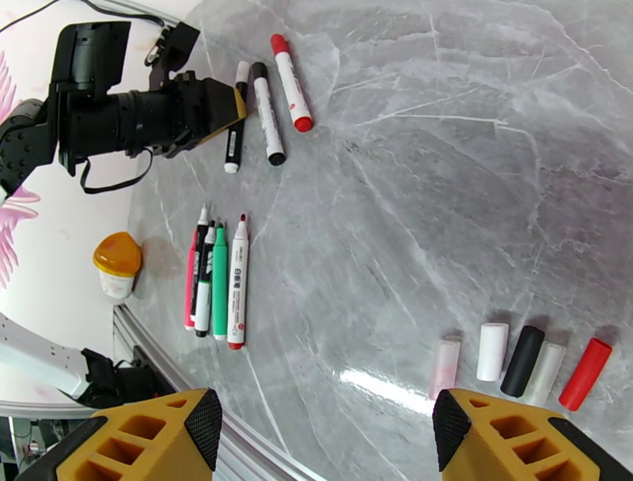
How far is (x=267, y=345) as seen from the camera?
0.961 ft

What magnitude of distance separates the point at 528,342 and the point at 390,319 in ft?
0.312

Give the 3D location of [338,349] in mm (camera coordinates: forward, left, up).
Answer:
(241, -9, -79)

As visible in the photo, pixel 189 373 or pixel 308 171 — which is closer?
pixel 308 171

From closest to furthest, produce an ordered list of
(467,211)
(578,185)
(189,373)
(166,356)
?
1. (578,185)
2. (467,211)
3. (189,373)
4. (166,356)

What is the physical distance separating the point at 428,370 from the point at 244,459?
25.4 centimetres

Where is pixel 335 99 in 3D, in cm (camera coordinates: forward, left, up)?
(26.7, -0.9, 12.1)

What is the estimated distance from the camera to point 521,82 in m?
0.165

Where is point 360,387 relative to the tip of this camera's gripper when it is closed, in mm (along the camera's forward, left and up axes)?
(134, -23, -55)

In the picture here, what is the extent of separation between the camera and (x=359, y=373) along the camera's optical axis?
0.226 metres

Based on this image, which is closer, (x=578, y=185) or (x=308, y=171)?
(x=578, y=185)

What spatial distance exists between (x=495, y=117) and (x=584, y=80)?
0.072m

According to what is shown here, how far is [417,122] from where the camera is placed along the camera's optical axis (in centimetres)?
21.5

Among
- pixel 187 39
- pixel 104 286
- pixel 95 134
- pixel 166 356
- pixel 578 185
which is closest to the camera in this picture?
pixel 578 185

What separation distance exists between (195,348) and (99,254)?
0.907 feet

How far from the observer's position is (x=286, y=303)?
28.2cm

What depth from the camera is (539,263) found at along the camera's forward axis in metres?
0.156

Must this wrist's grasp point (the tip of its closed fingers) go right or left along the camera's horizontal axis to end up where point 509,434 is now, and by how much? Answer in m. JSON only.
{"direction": "right", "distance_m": 0.048}

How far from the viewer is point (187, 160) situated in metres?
0.446

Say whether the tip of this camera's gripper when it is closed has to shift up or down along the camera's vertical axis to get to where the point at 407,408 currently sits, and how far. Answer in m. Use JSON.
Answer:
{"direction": "down", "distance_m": 0.062}

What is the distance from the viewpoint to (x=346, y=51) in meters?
0.264

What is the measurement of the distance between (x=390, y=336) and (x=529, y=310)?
94mm

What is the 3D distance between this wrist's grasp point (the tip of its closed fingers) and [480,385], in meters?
0.125

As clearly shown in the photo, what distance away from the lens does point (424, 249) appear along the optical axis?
0.673 feet

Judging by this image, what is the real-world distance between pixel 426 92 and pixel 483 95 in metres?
0.044

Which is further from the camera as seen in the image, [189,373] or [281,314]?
[189,373]

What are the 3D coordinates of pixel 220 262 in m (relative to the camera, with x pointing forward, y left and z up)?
(0.339, 0.110, -0.021)
